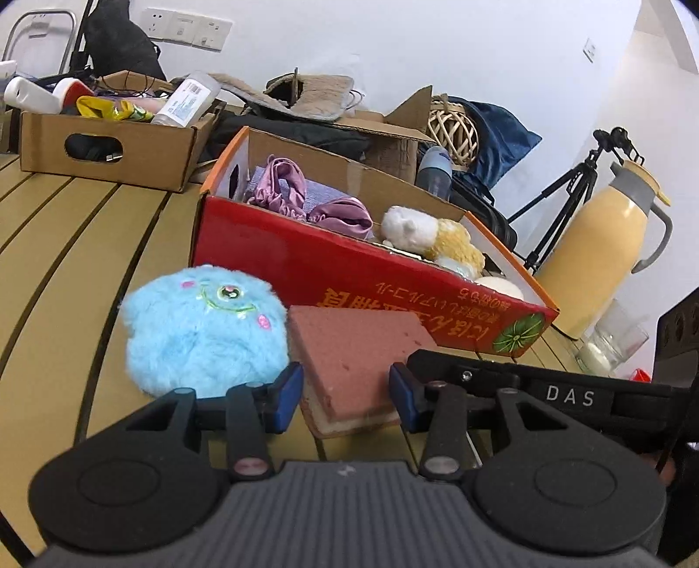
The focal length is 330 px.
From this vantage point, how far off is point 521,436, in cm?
Close to 6.5cm.

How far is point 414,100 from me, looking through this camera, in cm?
Roughly 59.2cm from the viewpoint.

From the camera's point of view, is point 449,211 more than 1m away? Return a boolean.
False

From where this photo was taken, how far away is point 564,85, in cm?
It's 85.7cm away.

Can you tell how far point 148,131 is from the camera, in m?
It's 0.238m away.

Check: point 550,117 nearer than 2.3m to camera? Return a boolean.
True

